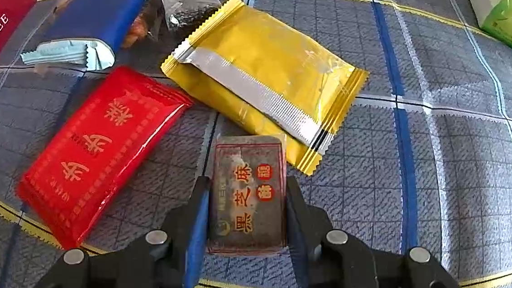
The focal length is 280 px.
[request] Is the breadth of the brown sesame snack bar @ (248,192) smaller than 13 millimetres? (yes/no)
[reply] No.
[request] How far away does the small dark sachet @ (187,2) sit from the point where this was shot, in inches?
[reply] Close to 6.4 inches.
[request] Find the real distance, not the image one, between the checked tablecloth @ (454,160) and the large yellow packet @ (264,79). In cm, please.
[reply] Somewhere around 12.1 centimetres.
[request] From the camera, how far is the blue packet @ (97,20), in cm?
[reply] Its depth is about 14.1 centimetres.
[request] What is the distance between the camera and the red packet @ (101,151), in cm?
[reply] Estimated at 12.6 centimetres.
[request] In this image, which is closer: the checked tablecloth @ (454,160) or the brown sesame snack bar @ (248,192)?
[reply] I'd say the brown sesame snack bar.
